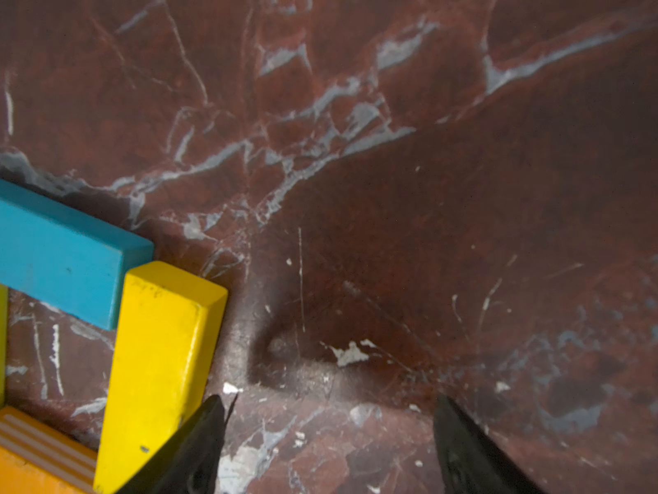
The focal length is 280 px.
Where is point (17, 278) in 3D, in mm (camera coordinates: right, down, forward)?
(-109, 10, 96)

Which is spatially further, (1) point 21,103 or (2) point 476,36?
(1) point 21,103

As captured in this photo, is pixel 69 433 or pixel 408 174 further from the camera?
pixel 69 433

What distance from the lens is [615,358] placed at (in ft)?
0.288

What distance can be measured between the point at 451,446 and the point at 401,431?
25 millimetres

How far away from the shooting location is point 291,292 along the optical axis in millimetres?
99

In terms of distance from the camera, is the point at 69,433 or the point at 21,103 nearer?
the point at 21,103

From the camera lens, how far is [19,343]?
0.120 meters

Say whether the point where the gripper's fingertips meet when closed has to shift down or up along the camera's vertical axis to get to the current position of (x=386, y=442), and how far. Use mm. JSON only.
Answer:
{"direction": "down", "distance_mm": 17}

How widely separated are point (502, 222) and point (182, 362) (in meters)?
0.111

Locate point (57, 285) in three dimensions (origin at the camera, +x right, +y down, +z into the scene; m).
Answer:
(-0.093, 0.012, 0.094)

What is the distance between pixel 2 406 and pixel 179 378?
0.360 feet

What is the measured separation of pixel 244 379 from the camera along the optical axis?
0.354ft

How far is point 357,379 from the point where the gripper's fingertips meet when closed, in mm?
14

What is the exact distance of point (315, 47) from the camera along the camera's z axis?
0.083 metres

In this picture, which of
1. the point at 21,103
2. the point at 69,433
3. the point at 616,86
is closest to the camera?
the point at 616,86

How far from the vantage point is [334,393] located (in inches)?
4.07

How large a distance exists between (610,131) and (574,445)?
94mm

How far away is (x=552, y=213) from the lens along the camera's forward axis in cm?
8.3

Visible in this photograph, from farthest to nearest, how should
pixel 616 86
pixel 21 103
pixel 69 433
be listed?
pixel 69 433 > pixel 21 103 > pixel 616 86

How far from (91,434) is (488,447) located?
6.36 inches

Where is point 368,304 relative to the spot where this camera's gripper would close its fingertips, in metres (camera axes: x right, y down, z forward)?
(0.014, -0.033, 0.001)

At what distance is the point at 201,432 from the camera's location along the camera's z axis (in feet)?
0.254

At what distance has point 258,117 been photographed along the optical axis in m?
0.089

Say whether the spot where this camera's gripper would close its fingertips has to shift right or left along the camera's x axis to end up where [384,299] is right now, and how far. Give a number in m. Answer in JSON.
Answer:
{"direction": "right", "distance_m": 0.019}

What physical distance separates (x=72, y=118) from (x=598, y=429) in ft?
0.676

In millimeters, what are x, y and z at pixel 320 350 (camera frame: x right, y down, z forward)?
(-3, 35, 101)
